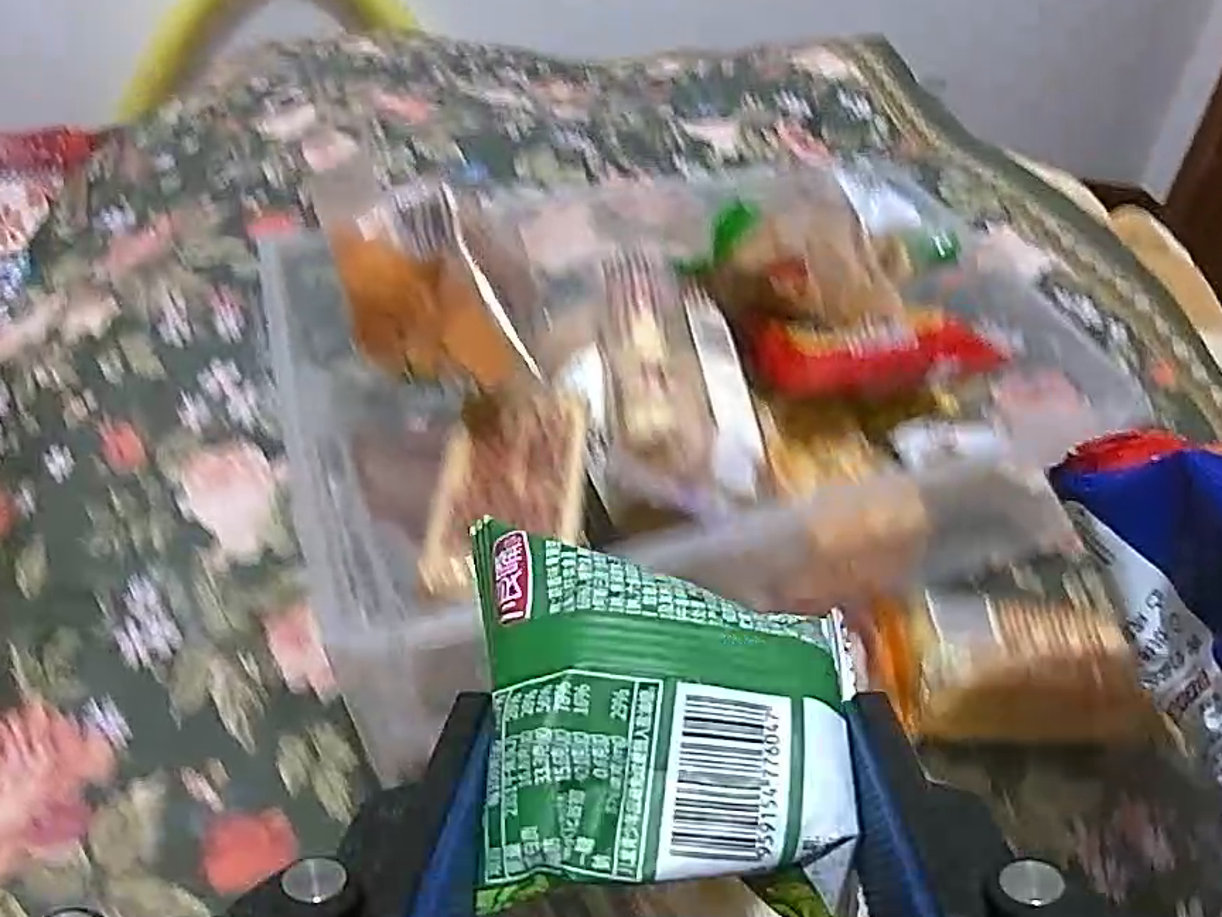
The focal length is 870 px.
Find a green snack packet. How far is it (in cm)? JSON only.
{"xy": [664, 712], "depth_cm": 10.2}
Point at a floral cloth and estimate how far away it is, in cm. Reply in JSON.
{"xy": [13, 712], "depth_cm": 20.4}
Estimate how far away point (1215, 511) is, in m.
0.136
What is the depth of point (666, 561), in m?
0.192
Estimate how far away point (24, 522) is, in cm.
23.9
